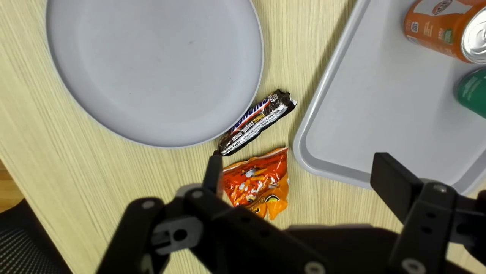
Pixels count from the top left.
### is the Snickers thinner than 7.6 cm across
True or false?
True.

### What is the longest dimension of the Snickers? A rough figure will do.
Roughly 12 cm.

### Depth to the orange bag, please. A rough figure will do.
Roughly 40 cm.

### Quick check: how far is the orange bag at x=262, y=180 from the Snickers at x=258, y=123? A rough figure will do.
Roughly 8 cm.

